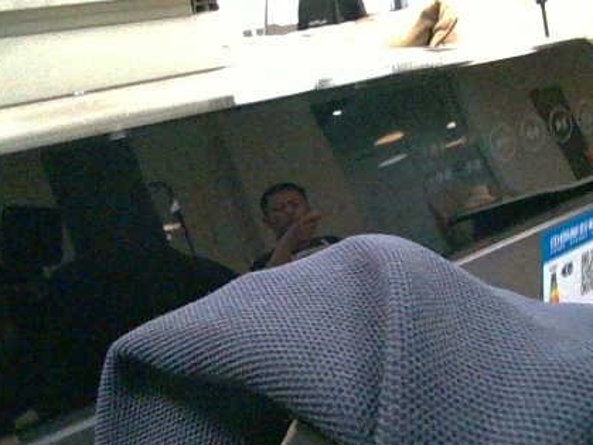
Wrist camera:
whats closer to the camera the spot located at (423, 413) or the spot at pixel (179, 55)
The spot located at (423, 413).
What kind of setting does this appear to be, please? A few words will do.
Indoors, beside a glossy dark panel
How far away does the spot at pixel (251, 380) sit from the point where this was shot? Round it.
Around 8cm.
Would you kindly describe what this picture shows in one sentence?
A textured blue-grey cloth is in the foreground in front of a glossy dark panel that reflects a person and some lights, with a blue and white label on the right.
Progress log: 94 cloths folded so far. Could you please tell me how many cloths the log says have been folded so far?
94 cloths
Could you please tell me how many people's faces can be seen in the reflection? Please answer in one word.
One
